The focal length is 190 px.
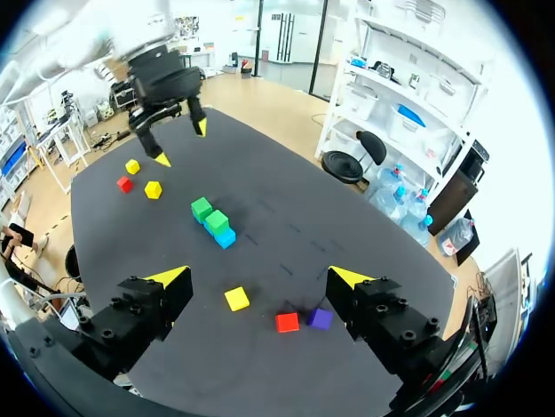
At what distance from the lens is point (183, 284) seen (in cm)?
8.9

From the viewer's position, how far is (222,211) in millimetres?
396

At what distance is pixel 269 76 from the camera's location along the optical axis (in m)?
3.361

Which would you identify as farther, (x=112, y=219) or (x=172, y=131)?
(x=172, y=131)

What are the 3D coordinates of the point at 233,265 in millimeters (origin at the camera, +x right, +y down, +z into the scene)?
(-79, 105, 328)

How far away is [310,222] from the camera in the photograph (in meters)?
0.410

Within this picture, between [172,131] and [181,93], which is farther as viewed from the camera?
[172,131]

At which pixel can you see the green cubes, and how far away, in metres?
(218, 221), 0.311 metres

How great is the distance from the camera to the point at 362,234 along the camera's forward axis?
0.408 m

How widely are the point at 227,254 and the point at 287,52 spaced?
12.865 feet

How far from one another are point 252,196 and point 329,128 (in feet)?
4.646

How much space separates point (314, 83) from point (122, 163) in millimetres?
3498

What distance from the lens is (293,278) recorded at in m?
0.329

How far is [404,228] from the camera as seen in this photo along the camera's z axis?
3.221 feet

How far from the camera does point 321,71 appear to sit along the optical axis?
2.637 m

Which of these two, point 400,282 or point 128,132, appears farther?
point 128,132

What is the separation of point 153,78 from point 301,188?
0.398 meters

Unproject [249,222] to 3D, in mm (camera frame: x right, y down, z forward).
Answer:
(-59, 30, 389)

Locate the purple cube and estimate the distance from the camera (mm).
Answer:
[320, 319], 259 mm
